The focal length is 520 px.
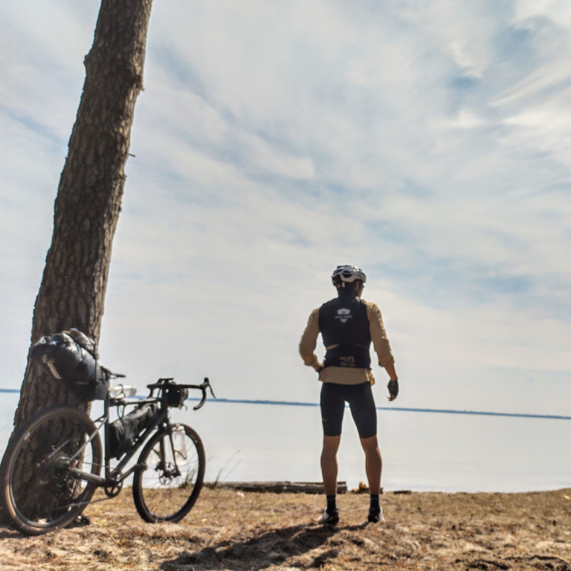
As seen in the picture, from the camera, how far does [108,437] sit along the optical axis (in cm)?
434

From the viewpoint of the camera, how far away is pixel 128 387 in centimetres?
463

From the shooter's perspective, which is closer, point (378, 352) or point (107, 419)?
point (107, 419)

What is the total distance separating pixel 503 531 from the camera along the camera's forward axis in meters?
5.06

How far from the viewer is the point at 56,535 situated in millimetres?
3887

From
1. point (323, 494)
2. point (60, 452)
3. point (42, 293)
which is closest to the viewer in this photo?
point (60, 452)

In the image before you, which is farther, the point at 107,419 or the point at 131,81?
the point at 131,81

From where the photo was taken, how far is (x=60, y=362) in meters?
4.03

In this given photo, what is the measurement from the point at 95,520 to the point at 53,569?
1164 mm

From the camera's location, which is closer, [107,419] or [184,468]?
[107,419]

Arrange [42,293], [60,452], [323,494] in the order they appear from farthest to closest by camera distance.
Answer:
[323,494], [42,293], [60,452]

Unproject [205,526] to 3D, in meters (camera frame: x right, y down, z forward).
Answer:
(-0.75, 2.25, 4.89)

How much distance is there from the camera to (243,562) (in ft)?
12.8

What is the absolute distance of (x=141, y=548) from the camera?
12.9 ft

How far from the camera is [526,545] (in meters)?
4.55

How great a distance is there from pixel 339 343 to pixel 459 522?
2289 millimetres

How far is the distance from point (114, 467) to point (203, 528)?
41.2 inches

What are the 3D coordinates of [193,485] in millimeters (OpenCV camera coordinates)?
(-923, 2015, 5250)

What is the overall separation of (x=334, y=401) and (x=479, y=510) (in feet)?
9.72

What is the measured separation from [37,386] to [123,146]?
8.13 ft

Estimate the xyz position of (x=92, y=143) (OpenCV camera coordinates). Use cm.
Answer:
(-190, -140, 514)

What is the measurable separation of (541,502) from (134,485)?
5850 mm

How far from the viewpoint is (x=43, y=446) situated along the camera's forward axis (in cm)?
415
